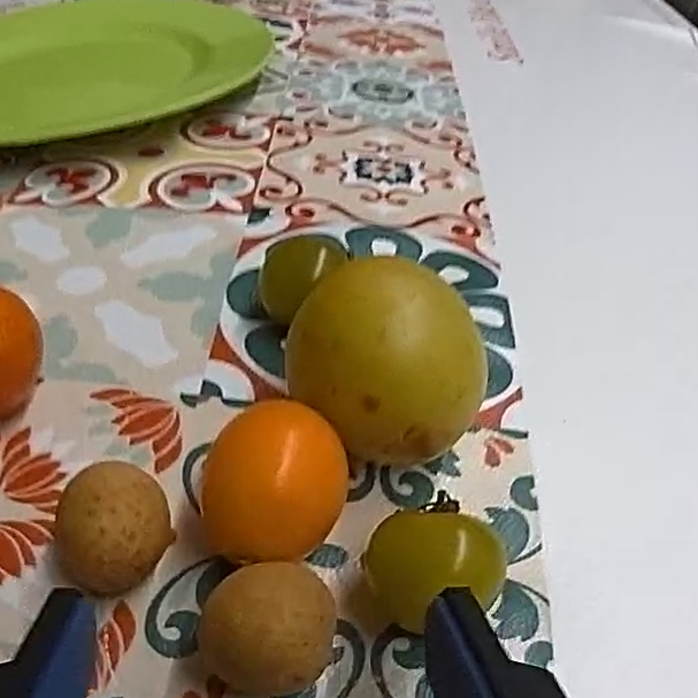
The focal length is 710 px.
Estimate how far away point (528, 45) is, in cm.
42.4
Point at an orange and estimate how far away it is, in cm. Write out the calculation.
Location: (271, 499)
Edge pixels: (202, 481), (347, 481)
Size in pixels = 347 - 202 = 145 px
Actual size ≈ 3.0 cm
Distance from the camera = focal length · actual size / size in pixels = 710 · 3.0 / 145 = 14.7 cm
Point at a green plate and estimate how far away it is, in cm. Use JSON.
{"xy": [99, 62], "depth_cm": 35.6}
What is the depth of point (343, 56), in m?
0.379
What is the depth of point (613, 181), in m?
0.294
